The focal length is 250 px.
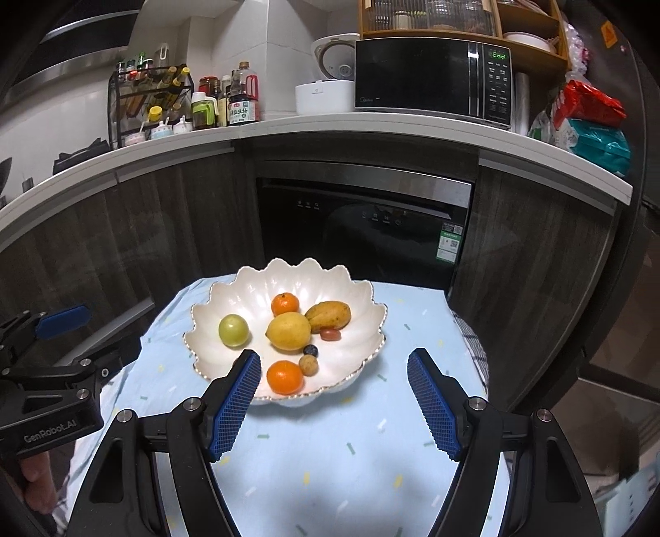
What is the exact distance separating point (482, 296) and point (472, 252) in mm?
106

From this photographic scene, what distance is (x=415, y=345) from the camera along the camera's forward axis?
0.373 metres

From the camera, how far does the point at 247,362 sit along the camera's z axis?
103 mm

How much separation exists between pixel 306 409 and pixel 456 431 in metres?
0.257

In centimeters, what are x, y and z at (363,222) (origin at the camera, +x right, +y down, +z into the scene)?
(6.8, -14.5, 58.1)

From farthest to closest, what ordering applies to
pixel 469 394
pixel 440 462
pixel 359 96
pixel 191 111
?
pixel 191 111
pixel 359 96
pixel 469 394
pixel 440 462

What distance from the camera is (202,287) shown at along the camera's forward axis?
0.493 meters

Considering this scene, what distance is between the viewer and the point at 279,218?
0.719 metres

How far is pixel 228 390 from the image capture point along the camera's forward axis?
8.3cm

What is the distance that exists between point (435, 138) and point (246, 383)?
0.474 meters

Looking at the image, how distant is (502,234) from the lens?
413mm

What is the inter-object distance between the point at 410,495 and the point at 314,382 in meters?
0.188

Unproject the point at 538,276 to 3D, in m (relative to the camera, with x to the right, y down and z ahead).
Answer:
(0.420, -0.017, 0.399)

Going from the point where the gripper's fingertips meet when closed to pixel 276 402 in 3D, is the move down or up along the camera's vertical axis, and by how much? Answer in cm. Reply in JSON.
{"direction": "down", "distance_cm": 8.7}

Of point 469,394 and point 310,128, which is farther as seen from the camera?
point 310,128

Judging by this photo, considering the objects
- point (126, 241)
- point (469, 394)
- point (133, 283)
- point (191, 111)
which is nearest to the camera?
point (469, 394)

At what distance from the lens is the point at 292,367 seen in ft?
0.967

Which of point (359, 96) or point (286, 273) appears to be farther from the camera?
point (359, 96)

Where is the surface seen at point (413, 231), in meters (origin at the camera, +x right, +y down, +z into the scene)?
(0.172, -0.115, 0.521)

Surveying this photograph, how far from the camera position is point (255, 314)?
421 millimetres

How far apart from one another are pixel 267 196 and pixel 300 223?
0.458 feet

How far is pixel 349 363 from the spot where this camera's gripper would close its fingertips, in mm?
215

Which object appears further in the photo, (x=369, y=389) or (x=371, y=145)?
(x=371, y=145)

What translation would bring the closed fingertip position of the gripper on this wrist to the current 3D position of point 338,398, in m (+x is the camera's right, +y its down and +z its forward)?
(0.005, 0.109, 0.173)

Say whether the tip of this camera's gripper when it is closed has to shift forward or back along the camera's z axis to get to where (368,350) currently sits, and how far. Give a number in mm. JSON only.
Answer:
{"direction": "forward", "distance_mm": 186}

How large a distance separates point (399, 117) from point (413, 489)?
1.842 feet

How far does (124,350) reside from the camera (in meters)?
0.111
